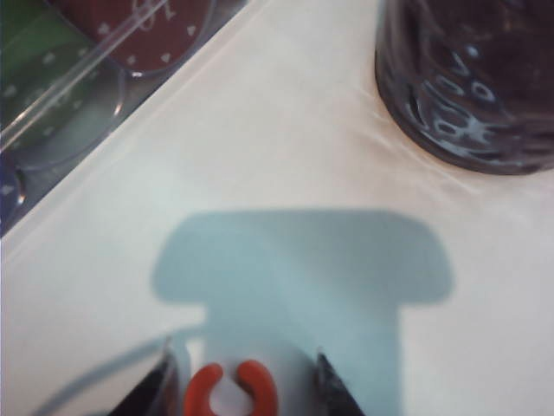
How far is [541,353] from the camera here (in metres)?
0.103

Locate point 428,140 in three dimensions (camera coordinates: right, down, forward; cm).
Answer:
(4.2, -1.9, 11.3)

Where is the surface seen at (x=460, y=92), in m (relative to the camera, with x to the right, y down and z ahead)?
(0.039, -0.025, 0.087)

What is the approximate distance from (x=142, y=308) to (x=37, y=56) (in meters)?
0.070

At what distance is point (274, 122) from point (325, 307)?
5.9 centimetres

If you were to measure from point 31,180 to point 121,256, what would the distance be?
0.035 m

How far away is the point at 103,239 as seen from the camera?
0.119m

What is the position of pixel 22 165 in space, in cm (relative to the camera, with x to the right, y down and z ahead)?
(-7.3, -1.1, 11.1)

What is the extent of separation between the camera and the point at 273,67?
0.130 m

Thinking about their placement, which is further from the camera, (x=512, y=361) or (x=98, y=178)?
(x=98, y=178)

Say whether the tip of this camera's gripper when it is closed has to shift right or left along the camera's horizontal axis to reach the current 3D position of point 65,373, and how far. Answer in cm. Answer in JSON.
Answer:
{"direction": "left", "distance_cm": 5.2}

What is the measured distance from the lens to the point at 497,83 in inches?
3.08

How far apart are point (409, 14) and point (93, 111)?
91 millimetres

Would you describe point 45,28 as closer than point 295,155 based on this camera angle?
Yes

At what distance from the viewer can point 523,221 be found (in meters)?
0.111

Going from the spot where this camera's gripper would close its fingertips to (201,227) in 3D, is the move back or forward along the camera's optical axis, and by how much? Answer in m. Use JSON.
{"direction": "forward", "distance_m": 0.022}

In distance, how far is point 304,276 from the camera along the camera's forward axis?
0.112 meters

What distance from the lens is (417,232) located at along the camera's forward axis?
113 millimetres

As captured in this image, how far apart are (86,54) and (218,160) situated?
0.045 m

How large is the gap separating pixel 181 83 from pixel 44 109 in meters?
0.042

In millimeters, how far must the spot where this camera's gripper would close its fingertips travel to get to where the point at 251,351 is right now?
13

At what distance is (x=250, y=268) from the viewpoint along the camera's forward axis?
0.374 feet

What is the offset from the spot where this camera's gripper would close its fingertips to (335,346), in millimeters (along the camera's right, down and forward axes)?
(23, 1, 11)

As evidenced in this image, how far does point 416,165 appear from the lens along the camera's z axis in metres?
0.118
